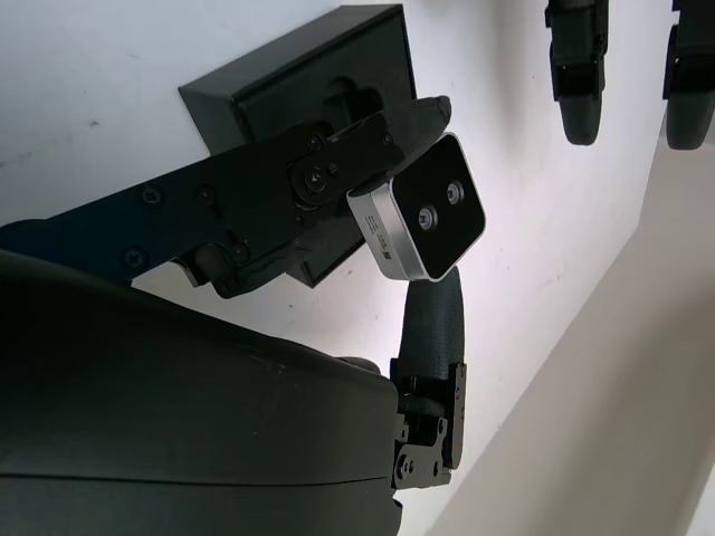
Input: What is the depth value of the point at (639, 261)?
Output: 75.8cm.
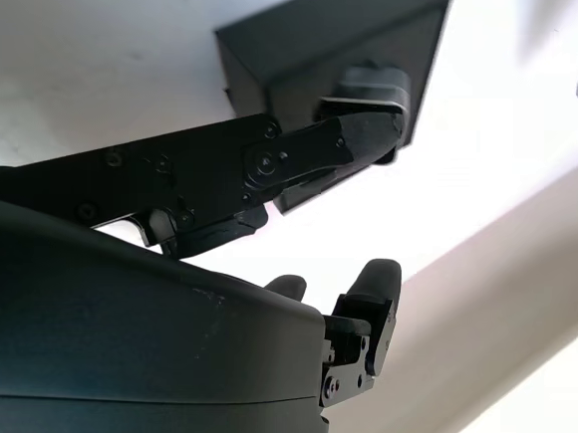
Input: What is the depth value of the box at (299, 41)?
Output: 13.6cm.
